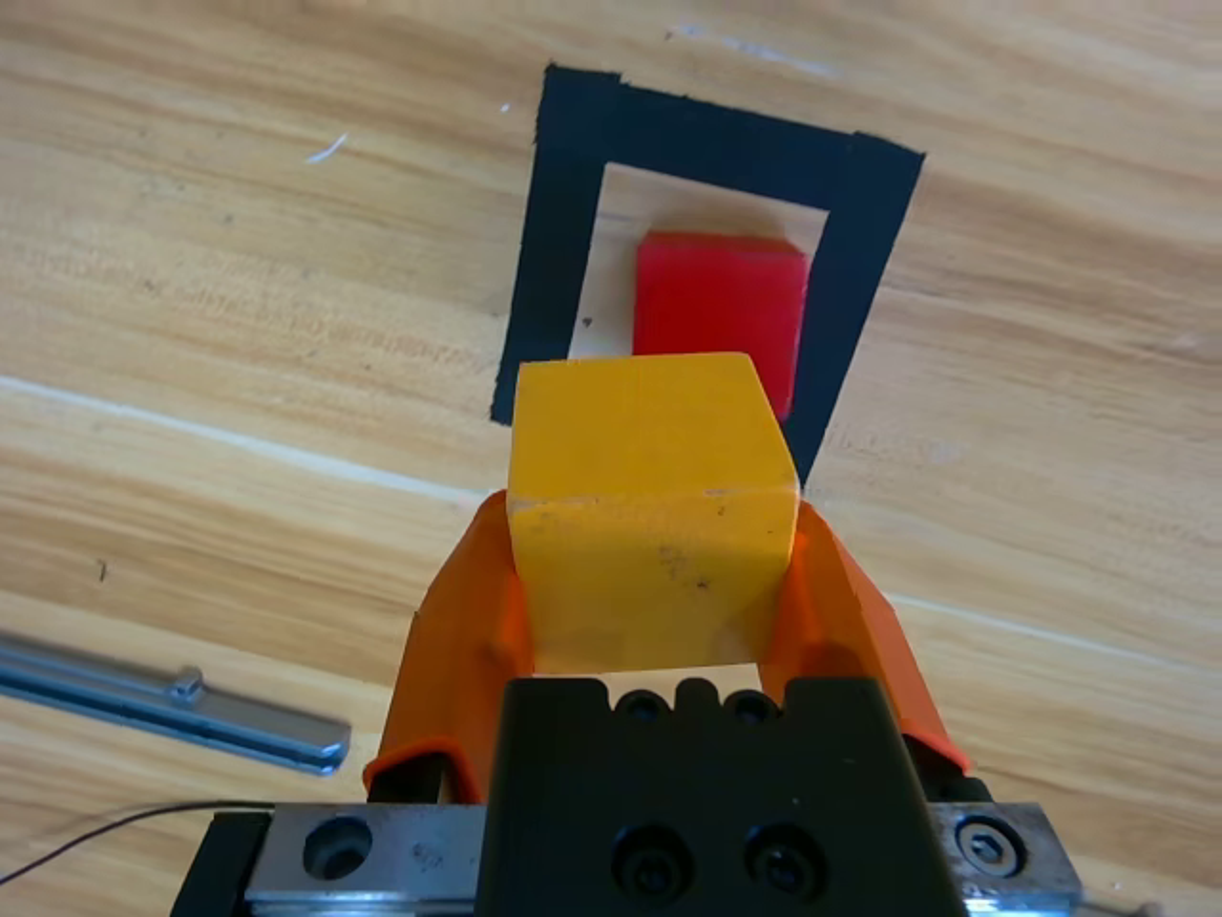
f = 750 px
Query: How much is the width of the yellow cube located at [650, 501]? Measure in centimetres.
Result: 4.4
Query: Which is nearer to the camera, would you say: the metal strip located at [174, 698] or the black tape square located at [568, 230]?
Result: black tape square
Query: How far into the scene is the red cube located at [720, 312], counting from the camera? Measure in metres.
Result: 0.177
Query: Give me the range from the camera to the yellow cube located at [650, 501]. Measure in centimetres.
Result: 11.2
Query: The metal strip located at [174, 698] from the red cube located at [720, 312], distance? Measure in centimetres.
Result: 25.8
